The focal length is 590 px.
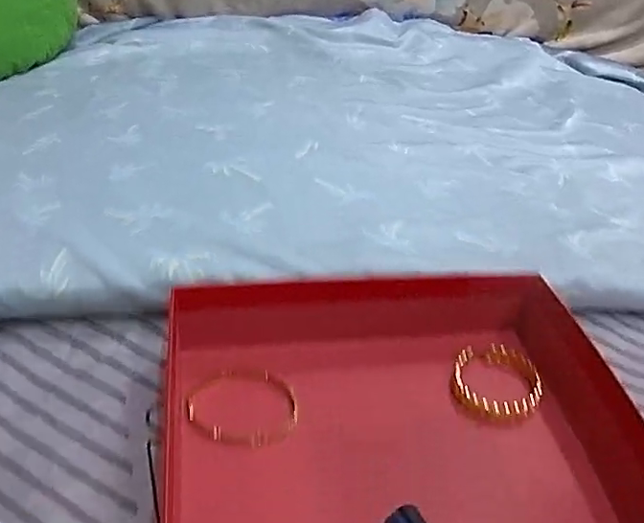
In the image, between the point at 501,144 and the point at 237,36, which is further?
the point at 237,36

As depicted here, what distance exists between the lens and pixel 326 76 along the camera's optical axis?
30.87 inches

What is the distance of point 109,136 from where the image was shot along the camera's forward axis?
21.81 inches

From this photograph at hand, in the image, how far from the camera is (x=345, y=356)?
360 millimetres

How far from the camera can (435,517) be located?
0.266 meters

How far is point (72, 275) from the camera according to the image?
1.156ft

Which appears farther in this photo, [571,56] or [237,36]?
[571,56]

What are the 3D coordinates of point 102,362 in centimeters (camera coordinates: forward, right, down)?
(33.7, -13.3, 6.0)

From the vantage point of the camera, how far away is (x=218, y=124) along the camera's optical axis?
591 mm

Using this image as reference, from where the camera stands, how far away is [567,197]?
52.7cm

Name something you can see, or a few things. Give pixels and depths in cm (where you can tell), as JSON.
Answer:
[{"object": "thin gold bangle", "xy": [241, 408]}, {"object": "light blue pillow", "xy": [344, 167], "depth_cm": 52.0}, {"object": "open chain-link gold cuff", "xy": [497, 384]}]

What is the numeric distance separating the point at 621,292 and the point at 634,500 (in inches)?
7.67

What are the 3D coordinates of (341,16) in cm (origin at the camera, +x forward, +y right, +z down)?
(105.9, 5.6, -46.5)

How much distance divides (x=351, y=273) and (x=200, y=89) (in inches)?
16.25

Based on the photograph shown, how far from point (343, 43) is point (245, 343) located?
2.326ft

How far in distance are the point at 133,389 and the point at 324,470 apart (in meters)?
0.122

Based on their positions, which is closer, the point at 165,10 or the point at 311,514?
the point at 311,514

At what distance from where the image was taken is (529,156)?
60.3 cm
